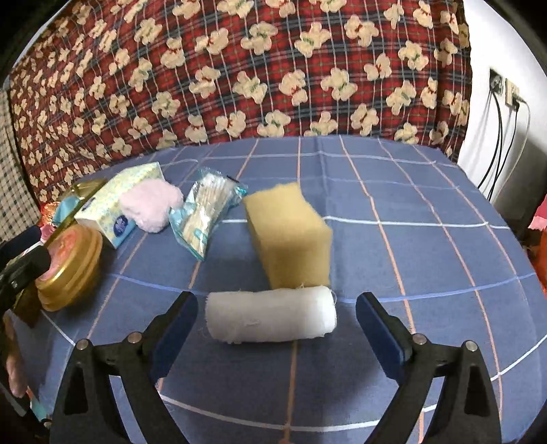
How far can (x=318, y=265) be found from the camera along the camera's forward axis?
12.7 centimetres

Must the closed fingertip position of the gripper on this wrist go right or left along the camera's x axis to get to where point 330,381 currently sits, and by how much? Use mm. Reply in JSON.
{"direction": "right", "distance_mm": 32}

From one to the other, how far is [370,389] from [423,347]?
0.07m

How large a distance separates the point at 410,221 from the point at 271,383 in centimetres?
21.1

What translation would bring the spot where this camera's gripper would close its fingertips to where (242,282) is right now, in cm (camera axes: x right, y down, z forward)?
(-2.9, 0.2, 3.7)

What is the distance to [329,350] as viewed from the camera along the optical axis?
119 millimetres

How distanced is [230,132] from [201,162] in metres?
0.13

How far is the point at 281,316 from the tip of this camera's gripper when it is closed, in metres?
0.02

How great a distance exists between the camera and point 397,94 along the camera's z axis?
319 mm

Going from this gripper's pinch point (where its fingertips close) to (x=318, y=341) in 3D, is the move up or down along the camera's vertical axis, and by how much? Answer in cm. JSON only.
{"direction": "down", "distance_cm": 3.4}

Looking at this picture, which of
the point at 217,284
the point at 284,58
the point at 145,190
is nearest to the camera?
the point at 217,284

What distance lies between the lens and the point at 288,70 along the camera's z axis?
325 millimetres

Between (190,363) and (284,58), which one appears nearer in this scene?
(190,363)

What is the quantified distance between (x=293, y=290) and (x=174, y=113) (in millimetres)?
473

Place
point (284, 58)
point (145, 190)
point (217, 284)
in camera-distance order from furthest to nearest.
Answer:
1. point (284, 58)
2. point (145, 190)
3. point (217, 284)

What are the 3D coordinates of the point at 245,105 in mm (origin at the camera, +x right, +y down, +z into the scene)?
(-66, -278, 384)

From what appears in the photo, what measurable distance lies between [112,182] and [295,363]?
0.32 metres

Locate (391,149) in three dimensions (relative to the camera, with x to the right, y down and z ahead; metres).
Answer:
(0.236, -0.175, 0.356)

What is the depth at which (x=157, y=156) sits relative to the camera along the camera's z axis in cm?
42.6

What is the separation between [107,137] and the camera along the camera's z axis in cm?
39.8

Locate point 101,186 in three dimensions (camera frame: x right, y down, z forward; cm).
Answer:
(-28.8, -8.1, 25.1)

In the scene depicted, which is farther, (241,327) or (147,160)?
(147,160)

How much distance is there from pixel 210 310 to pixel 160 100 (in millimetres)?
478

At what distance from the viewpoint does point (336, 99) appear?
35.6 cm

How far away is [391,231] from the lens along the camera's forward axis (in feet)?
0.63

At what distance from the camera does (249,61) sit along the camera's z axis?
308mm

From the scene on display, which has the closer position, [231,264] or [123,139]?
[231,264]
